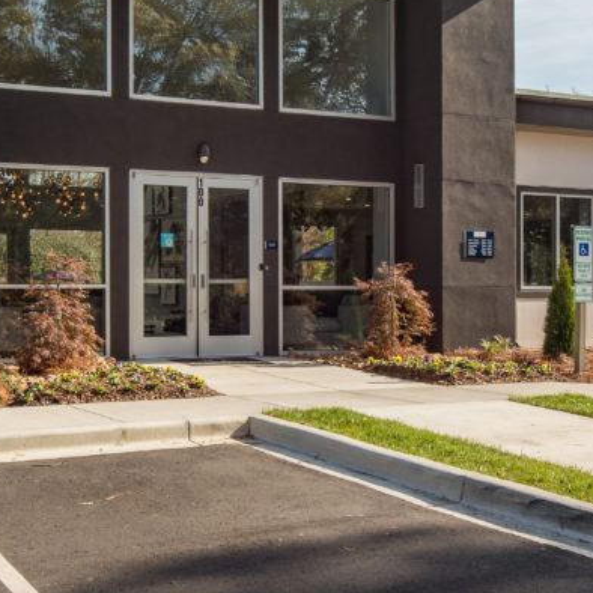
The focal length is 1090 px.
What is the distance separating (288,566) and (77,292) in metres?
7.31

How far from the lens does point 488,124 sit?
1562 centimetres

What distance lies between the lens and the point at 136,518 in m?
6.60

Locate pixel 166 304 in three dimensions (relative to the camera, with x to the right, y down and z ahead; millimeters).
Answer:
(-1716, 105, 14410)

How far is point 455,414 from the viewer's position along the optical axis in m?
10.3

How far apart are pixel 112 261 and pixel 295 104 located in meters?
3.62

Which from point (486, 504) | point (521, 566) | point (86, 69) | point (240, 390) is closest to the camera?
point (521, 566)

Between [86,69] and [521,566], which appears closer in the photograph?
[521,566]

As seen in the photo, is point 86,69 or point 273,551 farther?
point 86,69

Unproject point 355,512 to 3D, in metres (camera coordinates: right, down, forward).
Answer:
(0.36, 1.31, 6.85)

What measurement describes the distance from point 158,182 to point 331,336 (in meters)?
3.41

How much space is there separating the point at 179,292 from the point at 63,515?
7960 millimetres

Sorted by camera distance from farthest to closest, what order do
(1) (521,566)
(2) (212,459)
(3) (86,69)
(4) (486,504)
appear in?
(3) (86,69) → (2) (212,459) → (4) (486,504) → (1) (521,566)

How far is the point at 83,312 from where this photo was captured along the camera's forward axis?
1216 cm

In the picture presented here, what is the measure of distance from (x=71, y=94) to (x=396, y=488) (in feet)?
26.6

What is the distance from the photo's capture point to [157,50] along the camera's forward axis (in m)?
14.4

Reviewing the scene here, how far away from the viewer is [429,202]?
50.7 feet

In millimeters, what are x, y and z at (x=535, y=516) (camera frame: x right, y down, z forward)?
(1417, 1303, 6685)

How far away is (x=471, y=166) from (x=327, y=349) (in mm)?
3320

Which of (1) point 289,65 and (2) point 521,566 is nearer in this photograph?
(2) point 521,566

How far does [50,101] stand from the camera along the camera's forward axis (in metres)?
13.6

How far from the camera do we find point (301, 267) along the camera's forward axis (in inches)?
608

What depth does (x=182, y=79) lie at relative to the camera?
47.9 feet
